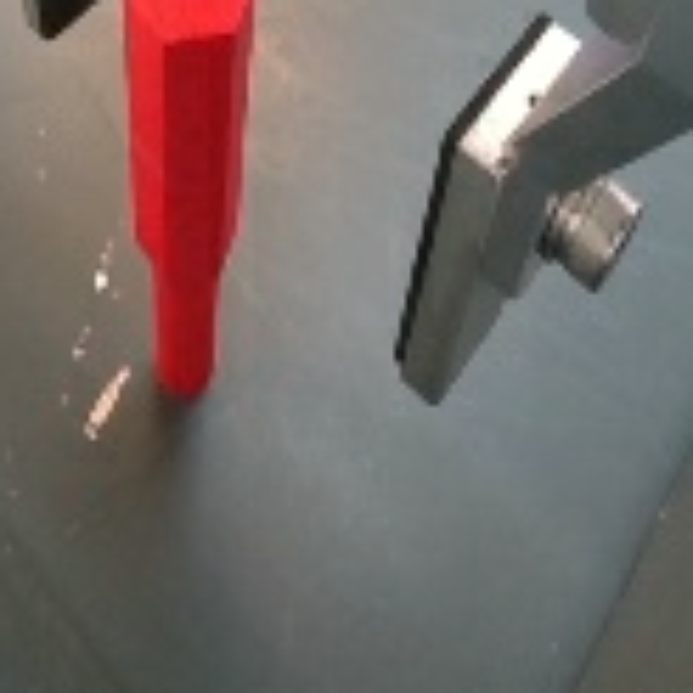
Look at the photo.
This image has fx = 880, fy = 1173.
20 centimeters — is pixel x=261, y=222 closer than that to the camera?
no
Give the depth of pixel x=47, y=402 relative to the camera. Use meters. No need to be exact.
roughly 0.22 meters
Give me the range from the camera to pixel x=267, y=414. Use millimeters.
roughly 225 millimeters
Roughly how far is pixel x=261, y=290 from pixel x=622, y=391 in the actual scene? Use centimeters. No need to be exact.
roughly 10 centimeters
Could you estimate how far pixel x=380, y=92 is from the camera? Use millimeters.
roughly 271 millimeters
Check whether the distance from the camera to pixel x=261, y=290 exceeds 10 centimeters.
yes
